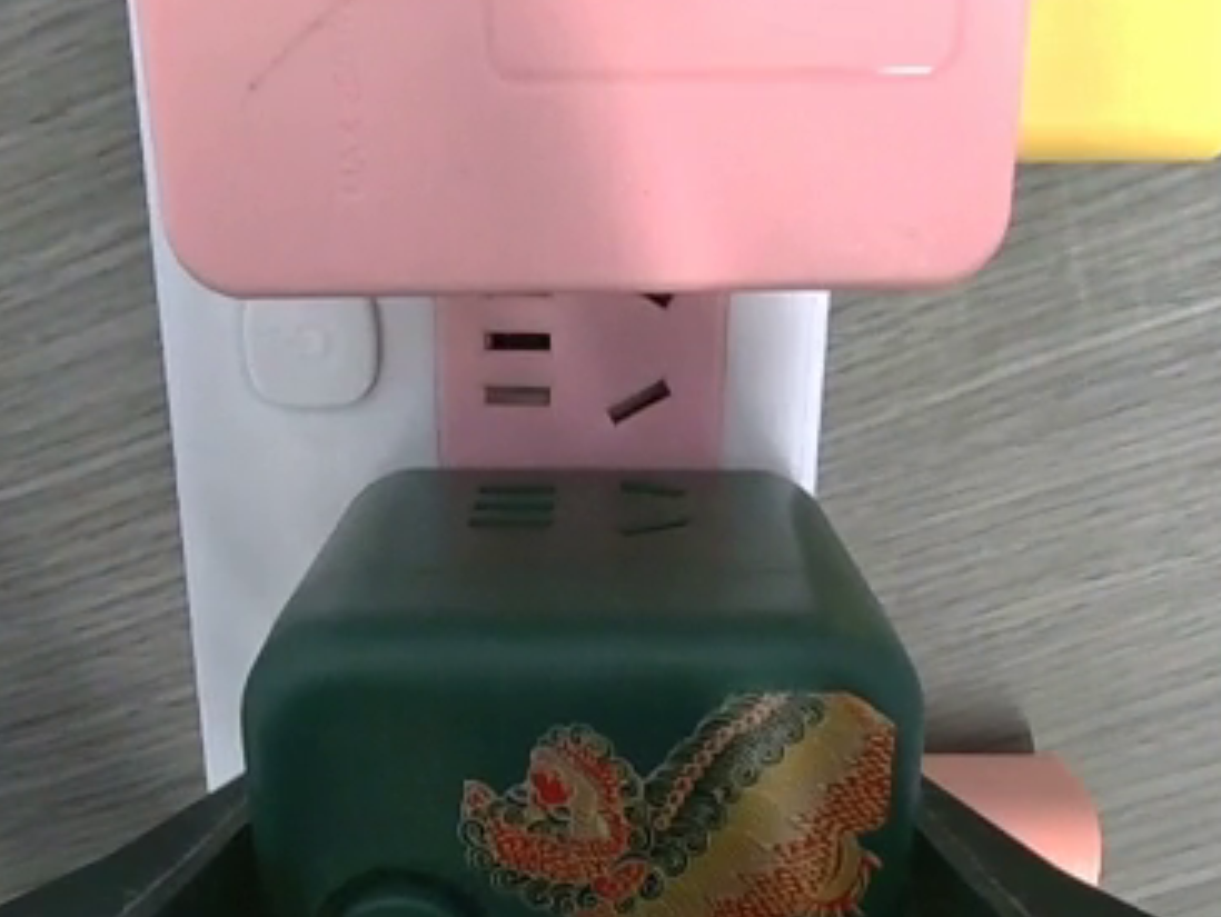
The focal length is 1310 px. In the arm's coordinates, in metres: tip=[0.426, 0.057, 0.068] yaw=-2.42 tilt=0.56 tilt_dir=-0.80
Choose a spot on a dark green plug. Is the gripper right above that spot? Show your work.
Dark green plug: at (578, 811)
Going straight down, the gripper lands at: (584, 799)
Gap right in the picture: about 0.002 m
Gap up in the picture: about 0.017 m
Picture right, in the arm's axes = (cos(yaw), sin(yaw)) = (cos(-2.42), sin(-2.42)) = (-0.751, -0.661)
Picture up, in the arm's axes = (-sin(yaw), cos(yaw)) = (0.661, -0.751)
Move = gap right * picture right + gap up * picture up = 0.002 * (-0.751, -0.661) + 0.017 * (0.661, -0.751) = (0.010, -0.014) m
Goal = tip + move = (0.426, 0.057) + (0.010, -0.014) = (0.436, 0.043) m
Distance to move = sqrt(0.010^2 + (-0.014)^2) = 0.017 m
Lined up (within 0.02 m)? 0.017 < 0.02, so yes
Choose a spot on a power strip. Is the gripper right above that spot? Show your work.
Power strip: at (208, 511)
Going straight down, the gripper lands at: (584, 799)
Gap right in the picture: about -0.046 m
Gap up in the picture: about 0.029 m
Picture right, in the arm's axes = (cos(yaw), sin(yaw)) = (cos(-2.42), sin(-2.42)) = (-0.751, -0.661)
Picture up, in the arm's axes = (-sin(yaw), cos(yaw)) = (0.661, -0.751)
Move = gap right * picture right + gap up * picture up = -0.046 * (-0.751, -0.661) + 0.029 * (0.661, -0.751) = (0.054, 0.009) m
Goal = tip + move = (0.426, 0.057) + (0.054, 0.009) = (0.480, 0.066) m
Distance to move = sqrt(0.054^2 + 0.009^2) = 0.055 m
Lined up (within 0.02 m)? 0.055 >= 0.02, so no
